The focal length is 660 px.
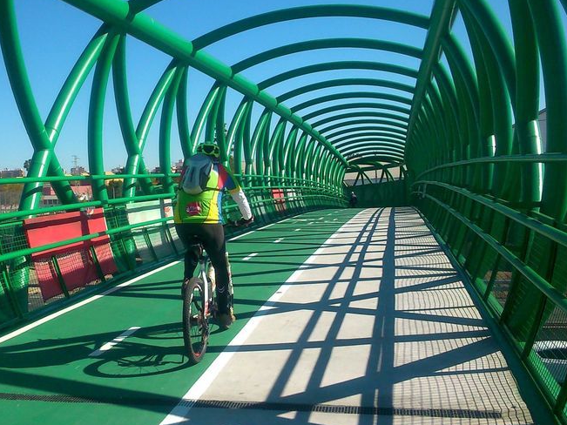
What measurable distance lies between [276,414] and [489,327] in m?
2.66

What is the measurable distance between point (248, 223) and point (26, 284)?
288 cm

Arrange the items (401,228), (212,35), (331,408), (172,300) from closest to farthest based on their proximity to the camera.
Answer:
(331,408)
(172,300)
(212,35)
(401,228)

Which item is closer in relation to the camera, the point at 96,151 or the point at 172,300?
the point at 172,300

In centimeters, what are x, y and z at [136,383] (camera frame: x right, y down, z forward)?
(-109, 126, 481)

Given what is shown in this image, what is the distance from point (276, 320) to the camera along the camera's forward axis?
666cm

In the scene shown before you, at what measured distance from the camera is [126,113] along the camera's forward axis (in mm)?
12487

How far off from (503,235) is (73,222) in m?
5.42

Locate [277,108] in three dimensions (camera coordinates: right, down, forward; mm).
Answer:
(-239, -3878, 24584)

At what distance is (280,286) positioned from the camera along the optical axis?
866cm

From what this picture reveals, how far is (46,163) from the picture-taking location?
9011 millimetres

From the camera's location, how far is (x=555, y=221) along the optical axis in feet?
14.5

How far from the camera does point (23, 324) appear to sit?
6.82m

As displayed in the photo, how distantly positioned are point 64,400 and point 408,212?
88.9 ft

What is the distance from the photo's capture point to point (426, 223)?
19.9m

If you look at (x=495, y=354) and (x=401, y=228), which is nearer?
(x=495, y=354)

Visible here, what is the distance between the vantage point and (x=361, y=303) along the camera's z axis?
743 centimetres

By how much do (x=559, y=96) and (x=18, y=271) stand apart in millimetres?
5643

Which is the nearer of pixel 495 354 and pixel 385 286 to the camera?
pixel 495 354

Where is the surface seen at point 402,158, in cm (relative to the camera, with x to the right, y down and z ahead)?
(1032, -468, 5867)

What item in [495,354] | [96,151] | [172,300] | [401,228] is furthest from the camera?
[401,228]

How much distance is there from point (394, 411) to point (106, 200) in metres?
6.45

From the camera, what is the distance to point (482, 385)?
15.1ft
